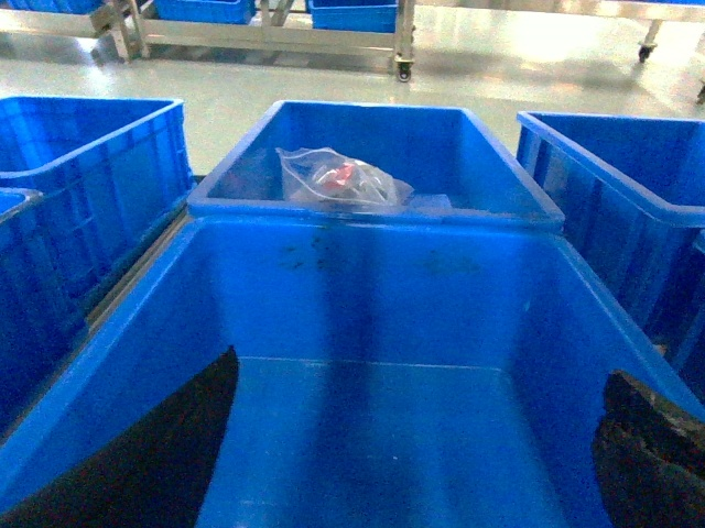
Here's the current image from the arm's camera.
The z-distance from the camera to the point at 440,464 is 14.5 inches.
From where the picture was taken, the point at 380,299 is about 16.3 inches away.
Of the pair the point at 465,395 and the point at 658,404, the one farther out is the point at 465,395.
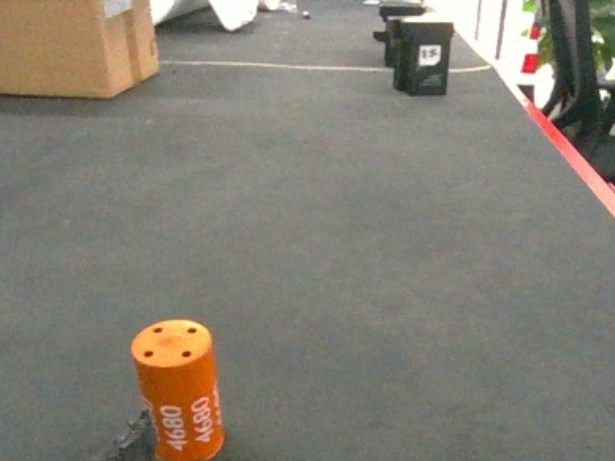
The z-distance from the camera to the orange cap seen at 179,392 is 13.6 inches.
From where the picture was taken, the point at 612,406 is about 16.6 inches away.
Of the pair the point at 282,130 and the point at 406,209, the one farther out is the point at 282,130.
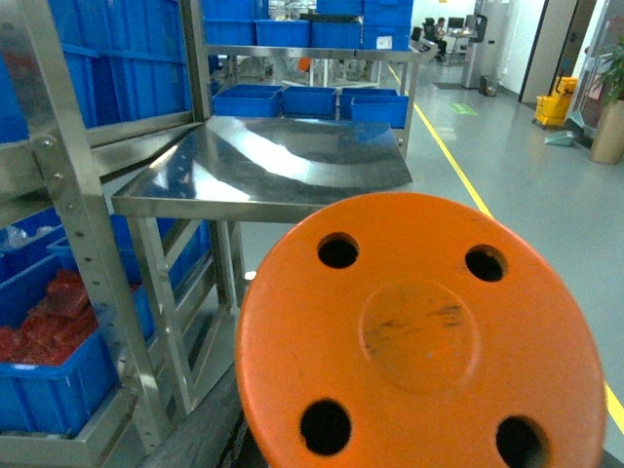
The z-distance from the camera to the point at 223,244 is 54.0 inches.
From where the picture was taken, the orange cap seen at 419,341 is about 2.7 inches away.
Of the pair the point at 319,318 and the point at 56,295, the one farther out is the point at 56,295.
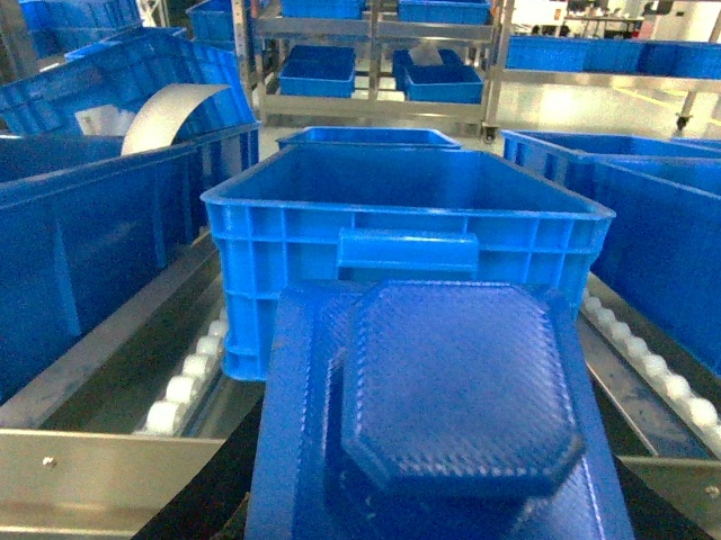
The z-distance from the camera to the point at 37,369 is 15.4 inches.
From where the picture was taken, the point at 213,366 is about 17.4 inches away.
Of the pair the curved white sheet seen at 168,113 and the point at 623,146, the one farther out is the point at 623,146.
